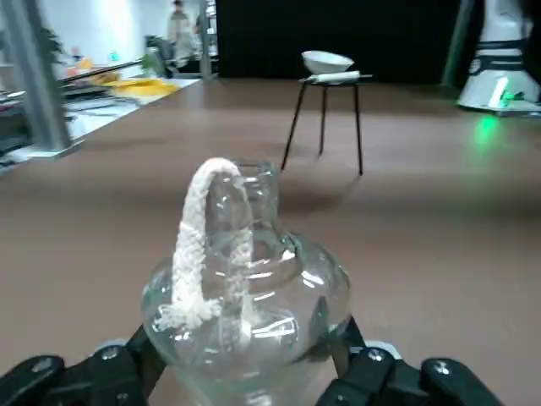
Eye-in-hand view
1. Which one is deeper in the image, the whitish clay triangle located at (340, 76) or the white wick located at (188, 255)?
The whitish clay triangle
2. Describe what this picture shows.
A gripper is at a clear glass vessel with a thick white wick on a brown tabletop, with a small white dish on a dark three-legged stand behind it and robot equipment in the background.
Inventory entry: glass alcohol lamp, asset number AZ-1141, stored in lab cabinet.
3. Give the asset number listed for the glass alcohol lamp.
AZ-1141
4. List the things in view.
There is a clear glass vessel with a white wick, black gripper fingers, a white dish on a dark tripod stand, a brown tabletop, a white robot base with a green light, and a metal post.
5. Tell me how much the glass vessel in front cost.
The photo doesn't show what the glass vessel cost, so I can't tell.
